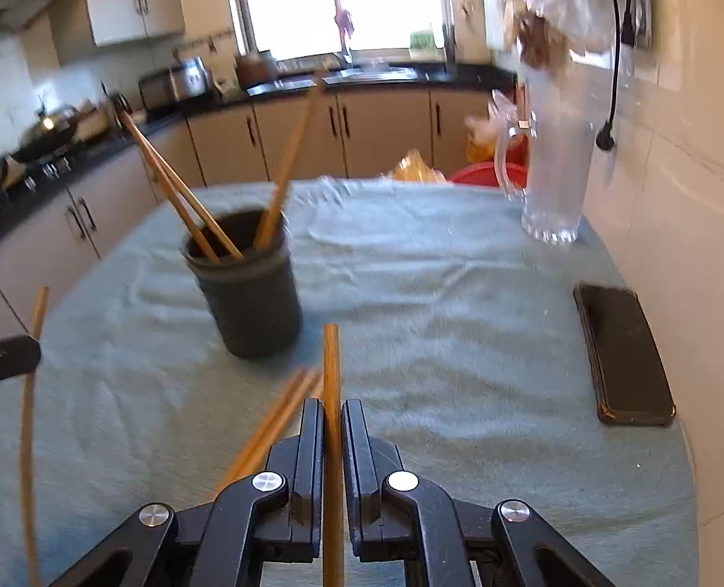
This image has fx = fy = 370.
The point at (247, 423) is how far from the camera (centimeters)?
24.0 centimeters
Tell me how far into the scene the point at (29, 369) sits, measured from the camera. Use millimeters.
118 millimeters
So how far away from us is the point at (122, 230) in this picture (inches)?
44.5 inches
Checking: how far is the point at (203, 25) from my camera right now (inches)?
60.0 inches
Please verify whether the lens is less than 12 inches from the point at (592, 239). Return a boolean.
False
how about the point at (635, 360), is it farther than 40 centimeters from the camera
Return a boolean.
False
